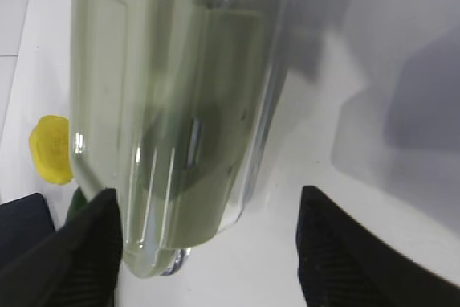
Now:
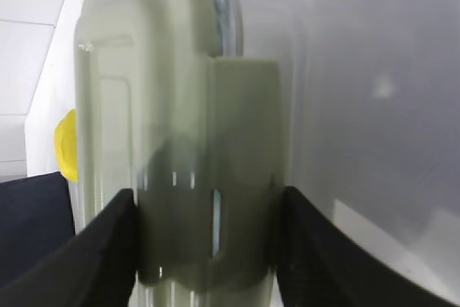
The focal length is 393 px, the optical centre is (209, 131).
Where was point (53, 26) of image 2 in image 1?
[15, 57]
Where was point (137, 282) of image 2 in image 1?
moved
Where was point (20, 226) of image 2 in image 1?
[5, 246]
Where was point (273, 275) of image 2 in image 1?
on the gripper
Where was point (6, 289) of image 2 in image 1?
on the gripper
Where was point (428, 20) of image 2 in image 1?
out of view
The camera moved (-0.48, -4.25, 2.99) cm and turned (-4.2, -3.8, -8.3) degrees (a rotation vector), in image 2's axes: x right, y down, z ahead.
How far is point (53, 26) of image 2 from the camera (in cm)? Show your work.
Match in image 1: (15, 57)
Lens distortion: small
With the camera's turn undone = (15, 57) rotated by (4.2, 3.8, 8.3) degrees = (58, 4)
Disparity in y = 4 - 26 = -22 px
Pixels from centre = 4 - 131 = -127 px
Depth = (focal length * move down - pixels from centre * move ahead) / disparity = (393 * (-4.25) - (-127) * 2.99) / (-22) = (-1670.25 - (-379.73)) / (-22) = -1290.52 / (-22) = 58.7 cm
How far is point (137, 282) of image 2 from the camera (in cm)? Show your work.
Match in image 1: it moved, so can't triangulate
Estimated depth ≈ 11.3 cm
